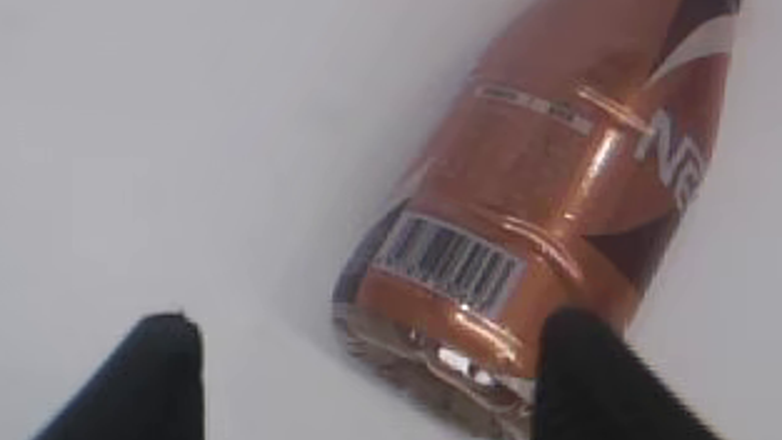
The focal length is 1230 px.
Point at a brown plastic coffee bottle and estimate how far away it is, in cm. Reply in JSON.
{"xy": [543, 198], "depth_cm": 24.2}
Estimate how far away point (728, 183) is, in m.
0.31
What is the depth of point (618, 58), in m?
0.26
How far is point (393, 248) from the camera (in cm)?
24.6
